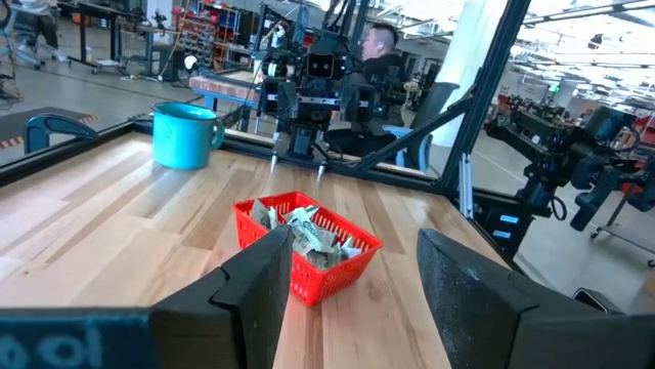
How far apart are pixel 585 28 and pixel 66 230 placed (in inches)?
164.88

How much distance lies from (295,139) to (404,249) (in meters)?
0.36

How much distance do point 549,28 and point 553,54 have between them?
10.19 inches

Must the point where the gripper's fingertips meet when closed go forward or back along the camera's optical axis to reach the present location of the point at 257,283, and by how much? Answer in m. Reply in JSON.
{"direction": "back", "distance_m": 0.039}

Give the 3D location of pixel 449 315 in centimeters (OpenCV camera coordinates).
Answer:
(3.2, 3.4, 8.8)

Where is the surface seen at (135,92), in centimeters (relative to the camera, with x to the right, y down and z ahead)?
(-208.8, -102.0, 353.1)

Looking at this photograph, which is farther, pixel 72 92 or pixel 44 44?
pixel 44 44

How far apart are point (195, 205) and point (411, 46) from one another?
345.8cm

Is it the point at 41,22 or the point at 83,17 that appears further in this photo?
the point at 83,17

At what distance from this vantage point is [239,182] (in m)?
0.58

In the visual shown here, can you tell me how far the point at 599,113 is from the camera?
2.181 feet

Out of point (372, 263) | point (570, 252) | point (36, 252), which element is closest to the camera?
point (36, 252)

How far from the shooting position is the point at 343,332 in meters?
0.32

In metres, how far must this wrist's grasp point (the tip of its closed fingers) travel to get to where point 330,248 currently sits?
0.28

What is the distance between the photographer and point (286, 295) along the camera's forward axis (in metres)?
0.10

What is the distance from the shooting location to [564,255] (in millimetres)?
2430

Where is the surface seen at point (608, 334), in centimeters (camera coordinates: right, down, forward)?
(3.7, 2.0, 4.4)

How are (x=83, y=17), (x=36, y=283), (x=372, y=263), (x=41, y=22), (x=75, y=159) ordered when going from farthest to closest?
(x=83, y=17) → (x=41, y=22) → (x=75, y=159) → (x=372, y=263) → (x=36, y=283)

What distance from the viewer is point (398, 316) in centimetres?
35.6

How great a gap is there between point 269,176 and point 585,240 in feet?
10.59

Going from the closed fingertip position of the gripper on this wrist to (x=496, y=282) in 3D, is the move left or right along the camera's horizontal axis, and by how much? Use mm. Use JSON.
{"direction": "right", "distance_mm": 25}

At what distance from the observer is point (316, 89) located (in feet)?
1.87

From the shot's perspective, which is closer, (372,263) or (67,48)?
(372,263)

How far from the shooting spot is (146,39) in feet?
12.36

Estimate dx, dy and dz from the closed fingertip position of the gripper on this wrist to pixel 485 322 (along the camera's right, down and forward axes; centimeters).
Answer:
(2.4, 1.0, -3.8)

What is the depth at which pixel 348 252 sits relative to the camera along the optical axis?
15.21 inches

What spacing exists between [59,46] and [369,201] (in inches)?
192.04
